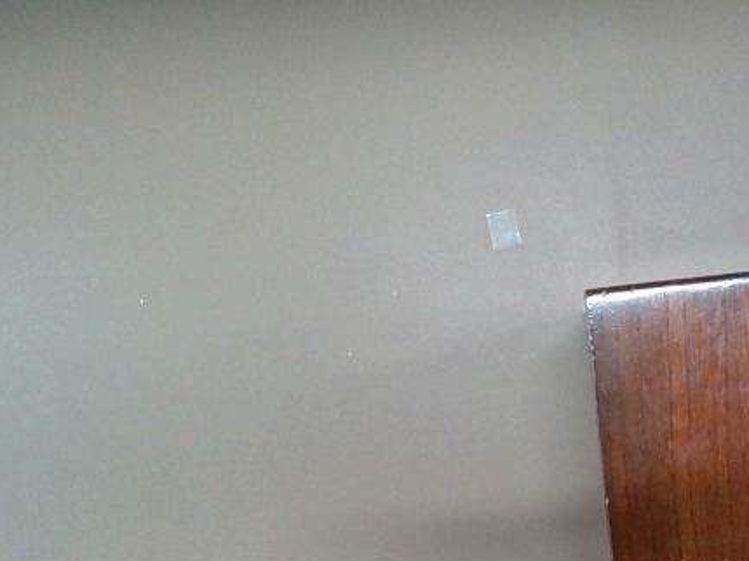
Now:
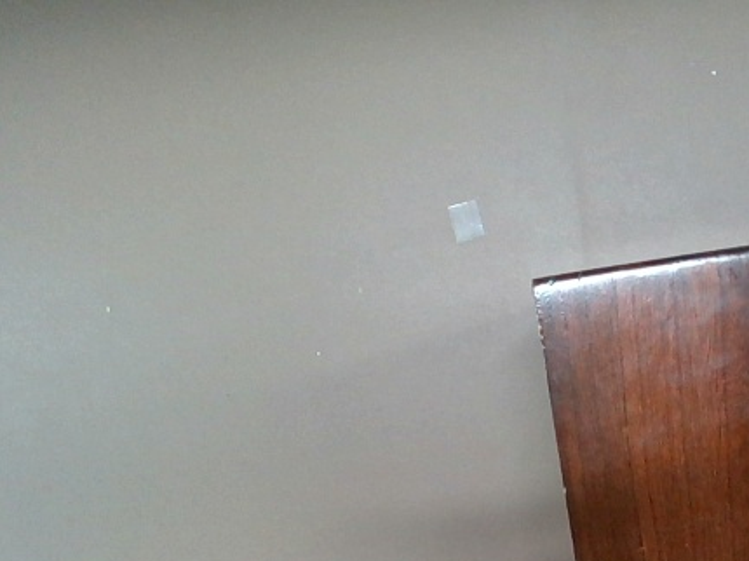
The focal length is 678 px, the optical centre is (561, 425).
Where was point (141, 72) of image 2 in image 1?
[189, 68]
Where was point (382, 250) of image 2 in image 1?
[419, 253]
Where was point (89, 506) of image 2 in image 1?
[111, 496]
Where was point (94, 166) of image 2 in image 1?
[137, 158]
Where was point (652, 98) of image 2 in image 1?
[694, 116]
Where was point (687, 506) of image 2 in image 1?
[728, 521]
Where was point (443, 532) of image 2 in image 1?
[465, 537]
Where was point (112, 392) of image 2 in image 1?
[141, 384]
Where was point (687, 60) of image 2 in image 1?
[730, 80]
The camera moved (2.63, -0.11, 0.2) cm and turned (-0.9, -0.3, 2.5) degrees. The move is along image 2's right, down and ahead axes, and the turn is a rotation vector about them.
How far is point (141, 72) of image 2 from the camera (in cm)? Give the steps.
Match in image 1: (189, 68)
Lens distortion: small
Without the rotation = (189, 68) rotated by (0.9, 0.3, -2.5) degrees = (175, 72)
Parallax in x = 175 - 141 = 34 px
Pixels from centre = 175 - 561 = -386 px
Depth = (focal length * move right - pixels from centre * move ahead) / parallax = (678 * 2.63 - (-386) * 0.2) / 34 = (1783.14 - (-77.2)) / 34 = 1860.34 / 34 = 54.7 cm
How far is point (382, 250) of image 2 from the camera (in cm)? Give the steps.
Match in image 1: (419, 253)
Lens distortion: small
Without the rotation = (419, 253) rotated by (0.9, 0.3, -2.5) degrees = (415, 248)
Parallax in x = 415 - 382 = 33 px
Pixels from centre = 415 - 561 = -146 px
Depth = (focal length * move right - pixels from centre * move ahead) / parallax = (678 * 2.63 - (-146) * 0.2) / 33 = (1783.14 - (-29.2)) / 33 = 1812.34 / 33 = 54.9 cm
